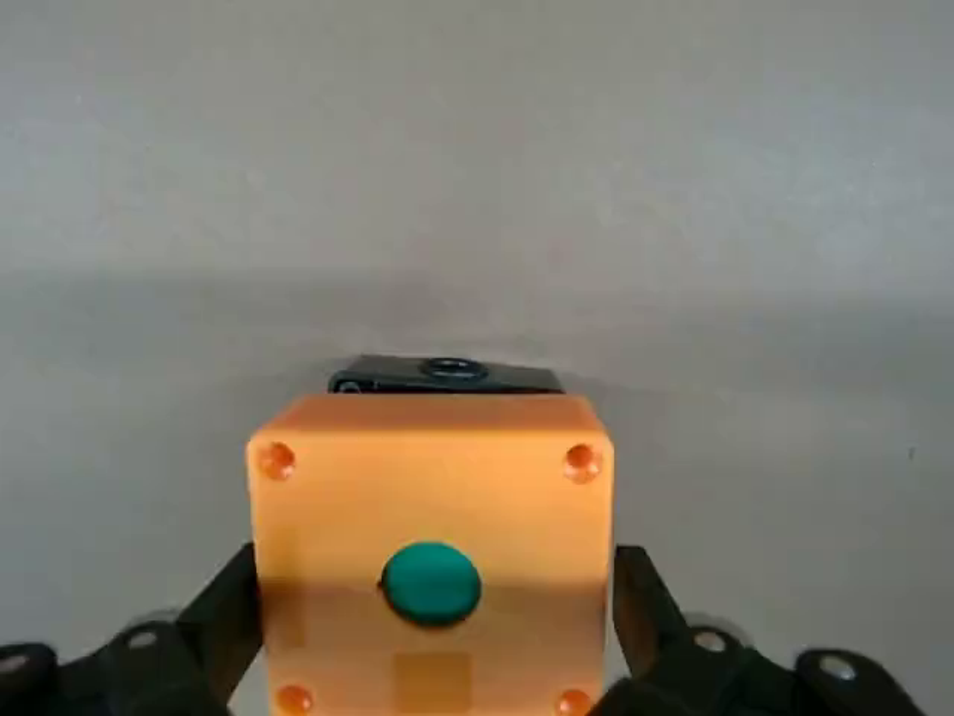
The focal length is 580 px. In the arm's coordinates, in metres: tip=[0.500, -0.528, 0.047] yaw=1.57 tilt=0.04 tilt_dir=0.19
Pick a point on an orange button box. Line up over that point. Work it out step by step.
Orange button box: pixel (431, 552)
Going straight down, the gripper lands at: (449, 553)
Gap right in the picture: about -0.001 m
Gap up in the picture: about 0.016 m
Picture right, in the arm's axes = (cos(yaw), sin(yaw)) = (cos(1.57), sin(1.57)) = (0.001, 1.000)
Picture up, in the arm's axes = (-sin(yaw), cos(yaw)) = (-1.000, 0.001)
Move = gap right * picture right + gap up * picture up = -0.001 * (0.001, 1.000) + 0.016 * (-1.000, 0.001) = (-0.016, -0.001) m
Target = tip + move = (0.500, -0.528) + (-0.016, -0.001) = (0.484, -0.529) m
Distance to move = sqrt((-0.016)^2 + (-0.001)^2) = 0.016 m
Lined up to begin with (within 0.02 m)? 0.016 < 0.02, so yes
